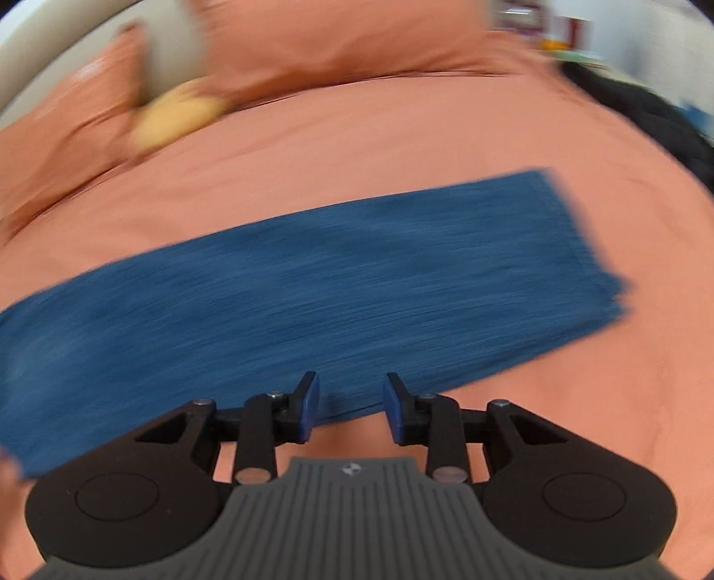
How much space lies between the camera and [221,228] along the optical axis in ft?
1.128

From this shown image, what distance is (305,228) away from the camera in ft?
1.010

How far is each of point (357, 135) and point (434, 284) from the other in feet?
0.860

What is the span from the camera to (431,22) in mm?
485

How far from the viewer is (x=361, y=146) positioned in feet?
1.275

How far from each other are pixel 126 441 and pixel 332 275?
22.7cm

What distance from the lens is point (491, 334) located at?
225mm

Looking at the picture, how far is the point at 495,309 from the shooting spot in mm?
237

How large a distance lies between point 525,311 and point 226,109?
67.5 centimetres

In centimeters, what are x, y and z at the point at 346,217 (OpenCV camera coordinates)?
(-1.0, -8.0, 31.0)

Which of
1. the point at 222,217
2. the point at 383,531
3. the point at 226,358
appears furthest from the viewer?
the point at 222,217

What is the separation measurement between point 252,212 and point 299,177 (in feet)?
0.231

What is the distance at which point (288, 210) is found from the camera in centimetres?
33.8

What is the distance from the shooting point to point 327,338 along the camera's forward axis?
0.795ft

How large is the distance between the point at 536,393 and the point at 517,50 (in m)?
0.840

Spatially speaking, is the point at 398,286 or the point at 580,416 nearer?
the point at 580,416

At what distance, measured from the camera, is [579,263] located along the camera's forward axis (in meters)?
0.248

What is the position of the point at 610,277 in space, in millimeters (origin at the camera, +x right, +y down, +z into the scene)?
(225, -23, 234)

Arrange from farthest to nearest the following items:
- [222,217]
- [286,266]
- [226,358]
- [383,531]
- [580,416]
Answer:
[222,217], [286,266], [226,358], [580,416], [383,531]

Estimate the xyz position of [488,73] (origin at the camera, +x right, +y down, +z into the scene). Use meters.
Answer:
(0.270, -0.470, 0.526)

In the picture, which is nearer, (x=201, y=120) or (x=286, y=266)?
(x=286, y=266)

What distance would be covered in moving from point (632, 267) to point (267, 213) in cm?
37.9

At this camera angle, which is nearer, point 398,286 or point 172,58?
point 398,286
